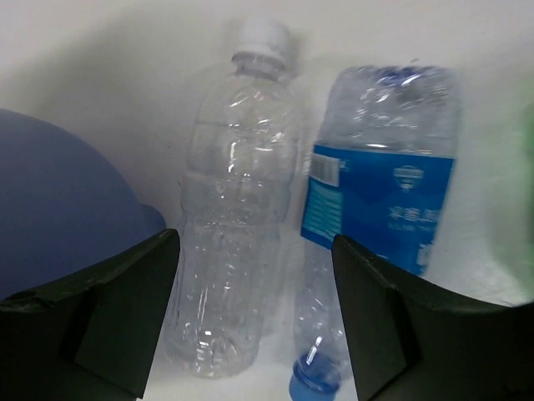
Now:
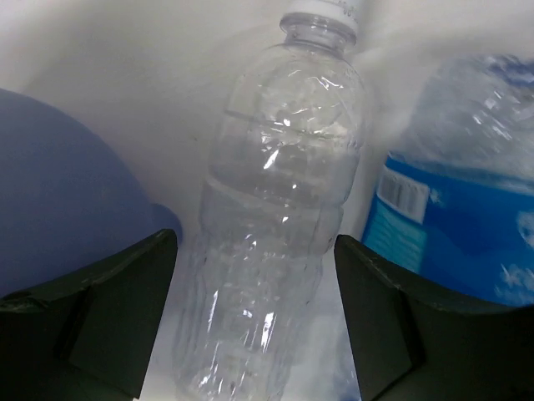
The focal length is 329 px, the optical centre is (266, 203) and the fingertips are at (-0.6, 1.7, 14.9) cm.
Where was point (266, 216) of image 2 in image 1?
[235, 199]
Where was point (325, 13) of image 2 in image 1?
[261, 51]
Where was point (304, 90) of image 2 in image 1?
[254, 104]
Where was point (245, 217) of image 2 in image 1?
[219, 200]
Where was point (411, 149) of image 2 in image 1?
[326, 136]
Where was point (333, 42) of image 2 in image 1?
[269, 70]
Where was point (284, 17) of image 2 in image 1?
[234, 54]
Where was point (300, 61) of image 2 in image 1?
[248, 84]
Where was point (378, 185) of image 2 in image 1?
[310, 168]
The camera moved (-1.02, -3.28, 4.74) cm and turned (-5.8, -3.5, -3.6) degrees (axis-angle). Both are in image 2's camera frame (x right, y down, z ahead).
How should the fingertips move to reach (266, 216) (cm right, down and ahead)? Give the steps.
Same point in image 1: (235, 199)
Lens distortion: small
Corrected for the turn = (235, 199) rotated by (5.8, 3.5, 3.6) degrees = (256, 164)
Parallax in y = 164 - 216 = -52 px
Pixels from centre = 164 - 203 = -39 px
Depth = (focal length * move down - pixels from centre * move ahead) / parallax = (329 * (-3.28) - (-39) * 4.74) / (-52) = (-1079.12 - (-184.86)) / (-52) = -894.26 / (-52) = 17.2 cm
Right of the camera = (x - centre x) * depth / focal length = (266 - 266) * 17.2 / 329 = 0.0 cm
Down from the camera = (y - centre y) * depth / focal length = (216 - 203) * 17.2 / 329 = 0.7 cm
From the fingertips = (right, down, depth) - fingertips = (0.0, 0.7, 17.2) - (-0.6, 1.7, 14.9) = (0.6, -1.0, 2.3) cm
Would closing now pinch that exact spot? no
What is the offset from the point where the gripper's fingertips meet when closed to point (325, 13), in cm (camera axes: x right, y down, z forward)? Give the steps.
Same point in image 1: (261, 51)
Lens distortion: small
Corrected for the turn = (261, 51) rotated by (5.8, 3.5, 3.6) degrees = (293, 9)
Parallax in x = 293 - 325 = -32 px
Pixels from centre = 293 - 266 = 27 px
Depth = (focal length * move right - pixels from centre * move ahead) / parallax = (329 * (-1.02) - 27 * 4.74) / (-32) = (-335.58 - 127.98) / (-32) = -463.56 / (-32) = 14.5 cm
Right of the camera = (x - centre x) * depth / focal length = (325 - 266) * 14.5 / 329 = 2.6 cm
Down from the camera = (y - centre y) * depth / focal length = (13 - 203) * 14.5 / 329 = -8.4 cm
From the fingertips = (right, down, depth) - fingertips = (2.6, -8.4, 14.5) - (-0.6, 1.7, 14.9) = (3.2, -10.1, -0.4) cm
Would closing now pinch that exact spot? no
